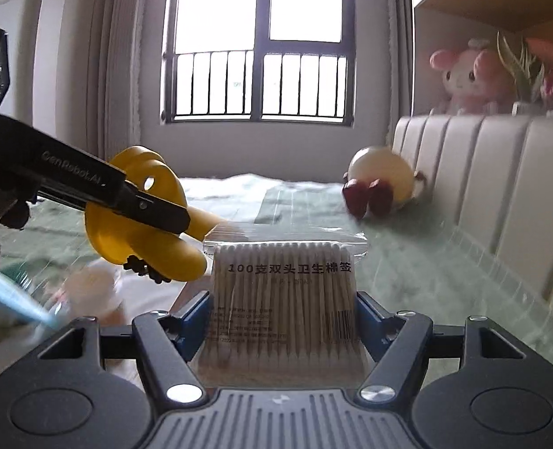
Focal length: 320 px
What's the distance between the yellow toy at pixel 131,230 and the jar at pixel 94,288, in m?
About 0.197 meters
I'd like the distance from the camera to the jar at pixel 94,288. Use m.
About 0.335 meters
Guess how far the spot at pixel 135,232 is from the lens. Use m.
About 0.195 meters
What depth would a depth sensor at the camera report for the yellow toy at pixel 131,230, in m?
About 0.195 meters
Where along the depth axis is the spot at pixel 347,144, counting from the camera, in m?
About 2.214 meters
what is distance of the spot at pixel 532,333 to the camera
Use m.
About 0.366 meters
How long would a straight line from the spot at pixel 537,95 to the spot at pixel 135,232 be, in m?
About 1.104 meters
